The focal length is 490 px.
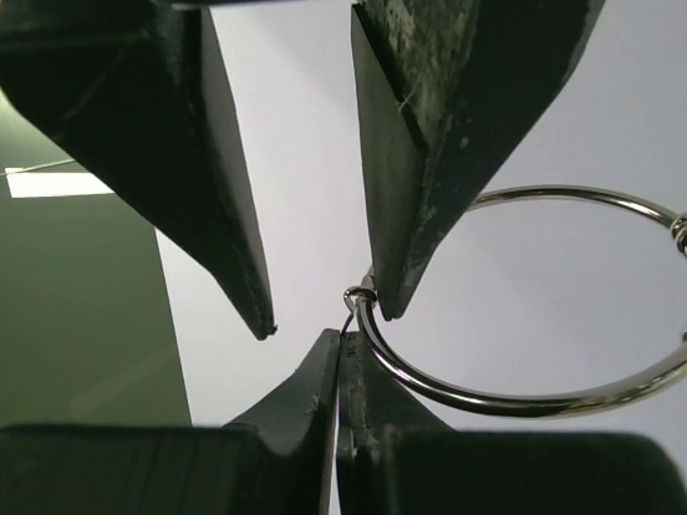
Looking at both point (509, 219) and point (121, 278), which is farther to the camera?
point (121, 278)

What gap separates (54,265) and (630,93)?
1.01 meters

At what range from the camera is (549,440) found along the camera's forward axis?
3.2cm

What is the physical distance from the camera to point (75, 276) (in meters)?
0.94

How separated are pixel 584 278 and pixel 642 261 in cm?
7.3

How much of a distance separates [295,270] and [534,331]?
0.36m

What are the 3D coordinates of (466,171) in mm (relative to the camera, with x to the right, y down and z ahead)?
(20, -14, 78)

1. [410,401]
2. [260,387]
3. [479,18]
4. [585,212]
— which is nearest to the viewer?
[479,18]

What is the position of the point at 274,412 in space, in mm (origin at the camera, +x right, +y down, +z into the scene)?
(-12, 26, 81)

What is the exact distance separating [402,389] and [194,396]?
838 mm

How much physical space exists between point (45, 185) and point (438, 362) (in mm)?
786

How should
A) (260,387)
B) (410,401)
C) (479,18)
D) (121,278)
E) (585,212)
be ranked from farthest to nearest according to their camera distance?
(121,278) > (260,387) > (585,212) > (410,401) > (479,18)

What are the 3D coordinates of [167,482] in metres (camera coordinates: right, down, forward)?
(-0.011, 0.015, 0.031)

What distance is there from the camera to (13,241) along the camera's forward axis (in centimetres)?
96.0

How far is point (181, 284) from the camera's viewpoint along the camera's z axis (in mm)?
814

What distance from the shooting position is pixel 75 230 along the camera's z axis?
91.5 centimetres

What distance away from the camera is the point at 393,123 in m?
0.09

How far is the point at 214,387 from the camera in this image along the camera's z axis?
0.84 meters

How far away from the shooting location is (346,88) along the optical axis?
0.67 metres

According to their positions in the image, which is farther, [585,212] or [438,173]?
[585,212]

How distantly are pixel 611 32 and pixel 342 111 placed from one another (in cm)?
34.4

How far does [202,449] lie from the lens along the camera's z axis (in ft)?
0.10

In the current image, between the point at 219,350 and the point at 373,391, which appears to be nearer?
the point at 373,391
